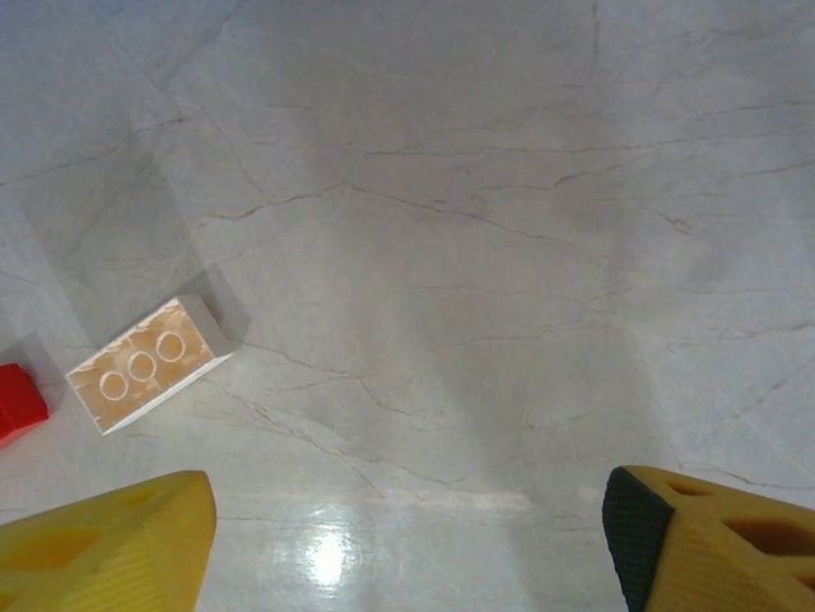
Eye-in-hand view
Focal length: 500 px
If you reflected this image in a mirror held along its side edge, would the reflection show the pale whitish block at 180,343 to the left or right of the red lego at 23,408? Left
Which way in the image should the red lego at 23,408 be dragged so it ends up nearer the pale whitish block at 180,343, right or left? Right
